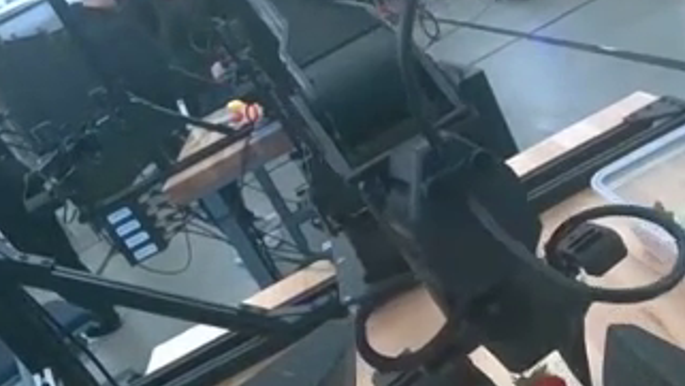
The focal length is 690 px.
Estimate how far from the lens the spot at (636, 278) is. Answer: It's about 56.2 cm away.
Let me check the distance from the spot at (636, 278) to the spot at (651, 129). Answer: I'd say 26.7 cm.
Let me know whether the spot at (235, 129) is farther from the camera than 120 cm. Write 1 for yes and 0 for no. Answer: 1
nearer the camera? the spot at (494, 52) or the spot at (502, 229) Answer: The spot at (502, 229), by the look of it.
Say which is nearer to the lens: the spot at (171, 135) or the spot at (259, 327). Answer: The spot at (259, 327) is nearer the lens.
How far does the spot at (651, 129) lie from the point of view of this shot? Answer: I'd estimate 76.1 cm.
